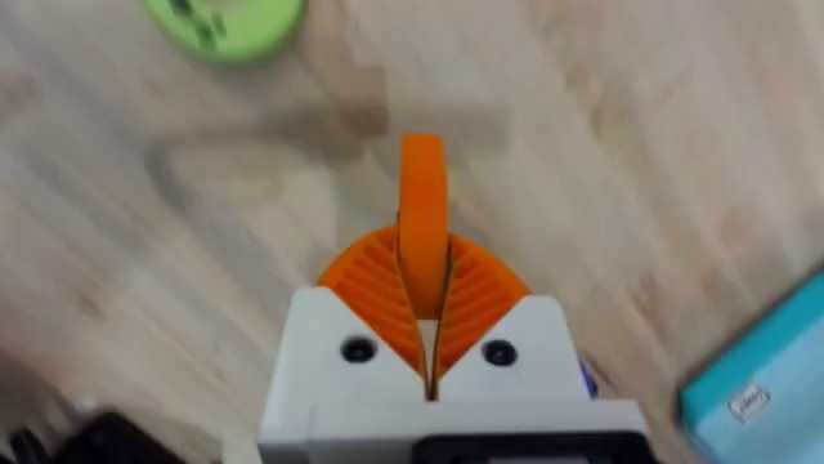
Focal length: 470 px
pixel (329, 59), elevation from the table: 0.0 cm.
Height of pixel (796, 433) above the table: 6.9 cm.
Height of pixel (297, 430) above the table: 24.2 cm.
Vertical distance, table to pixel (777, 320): 1.6 cm.
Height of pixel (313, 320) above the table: 21.1 cm.
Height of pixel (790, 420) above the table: 6.3 cm.
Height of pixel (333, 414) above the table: 24.3 cm.
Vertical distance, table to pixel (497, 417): 24.9 cm.
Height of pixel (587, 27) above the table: 0.0 cm.
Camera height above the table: 32.0 cm.
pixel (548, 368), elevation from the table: 23.6 cm.
